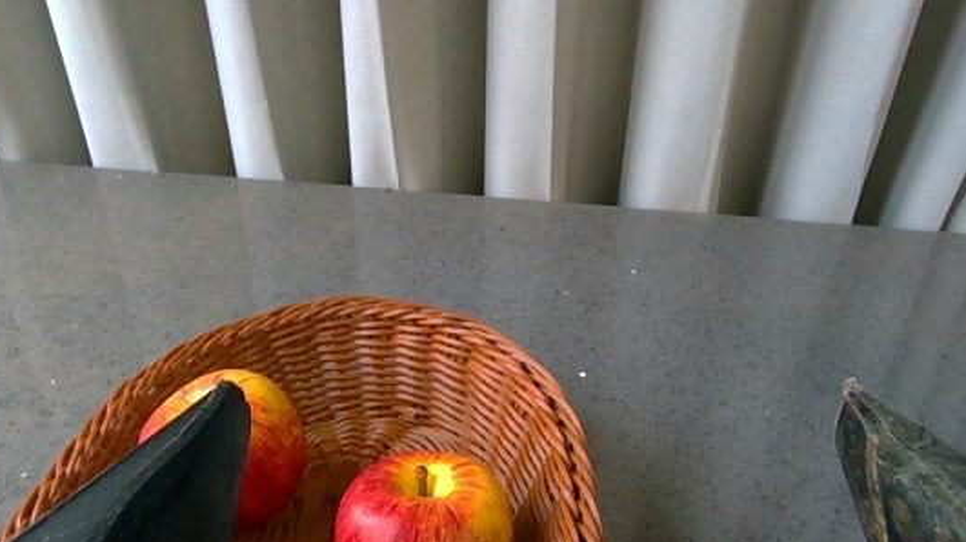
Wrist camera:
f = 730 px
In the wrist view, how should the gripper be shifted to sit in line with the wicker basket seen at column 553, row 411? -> The move is 3 centimeters right and 16 centimeters down.
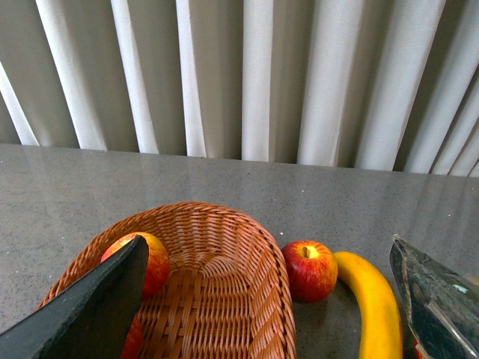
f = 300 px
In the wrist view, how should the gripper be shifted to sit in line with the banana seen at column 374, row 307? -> The move is 14 centimeters right and 21 centimeters down.
